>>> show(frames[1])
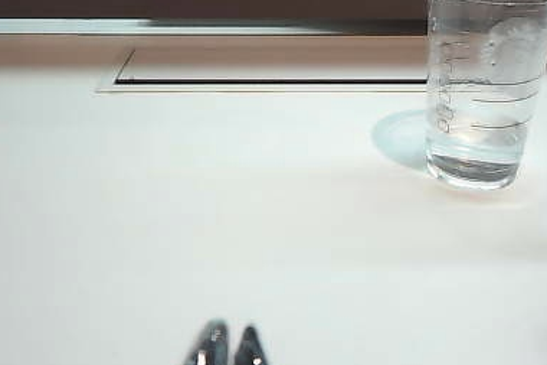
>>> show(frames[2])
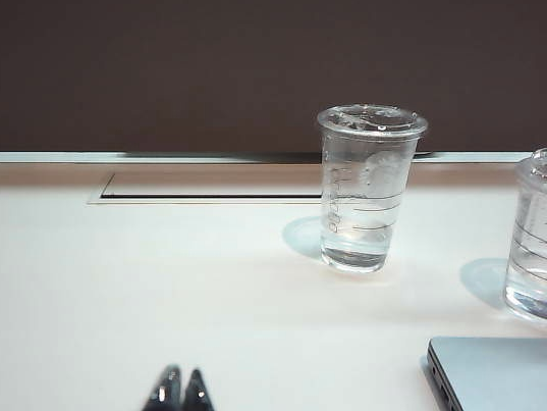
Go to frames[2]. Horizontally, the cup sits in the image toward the right.
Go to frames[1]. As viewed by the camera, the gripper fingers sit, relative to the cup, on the left.
